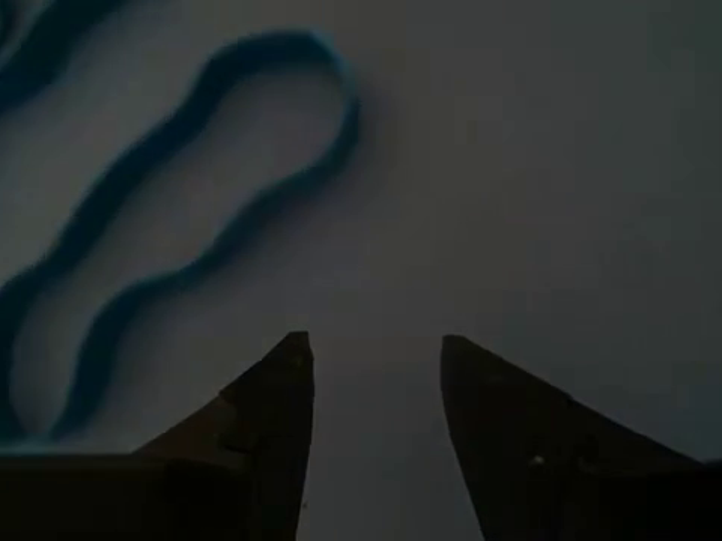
the point at <239, 385> or the point at <232, 230> nearer camera ... The point at <239, 385>.
the point at <637, 241> or the point at <128, 281> nearer camera ... The point at <637, 241>.
the point at <128, 281> to the point at <239, 385> straight line ... 9 cm.
the point at <414, 395> observed depth ... 13 cm.
viewer distance to the point at <659, 326> ... 12 cm.
the point at <503, 154> z-depth ... 13 cm.
